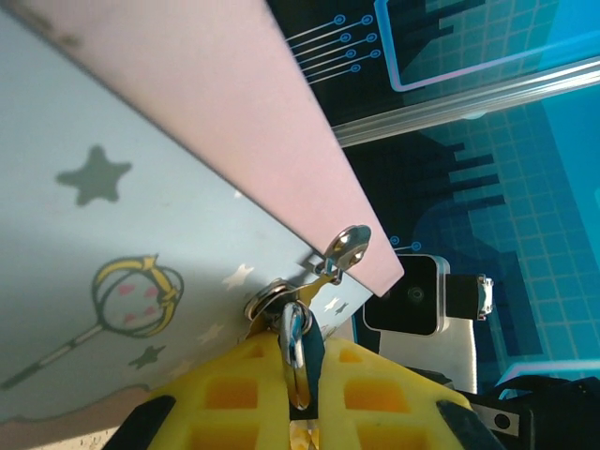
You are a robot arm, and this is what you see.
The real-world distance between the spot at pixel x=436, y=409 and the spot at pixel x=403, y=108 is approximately 775 mm.
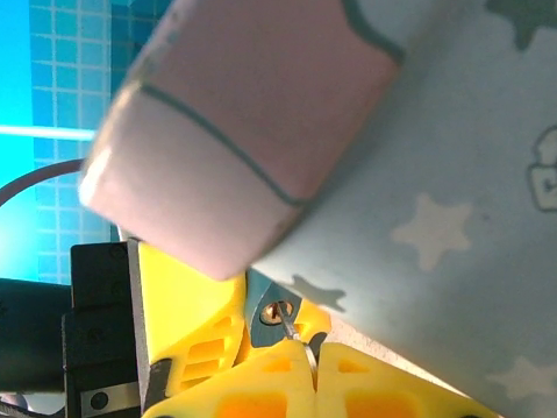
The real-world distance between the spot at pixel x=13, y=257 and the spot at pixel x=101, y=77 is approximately 317 mm.
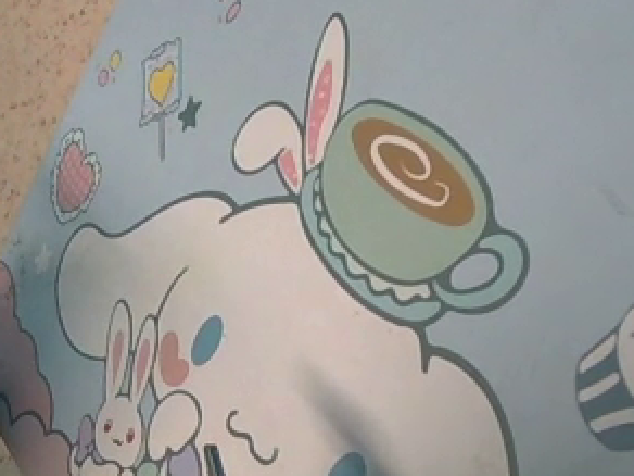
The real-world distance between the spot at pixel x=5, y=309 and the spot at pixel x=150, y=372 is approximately 55 mm.
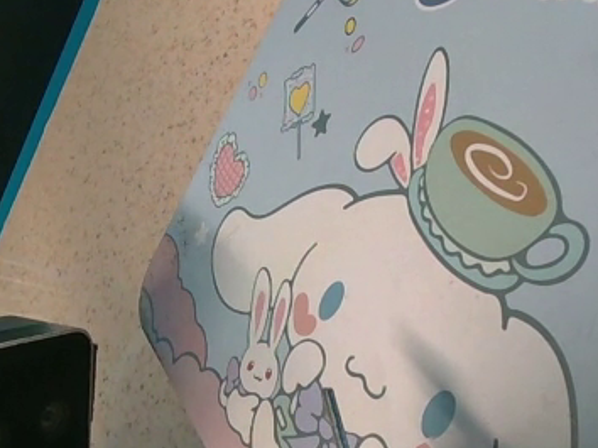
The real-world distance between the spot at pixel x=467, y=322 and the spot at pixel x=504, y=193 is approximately 21 mm.
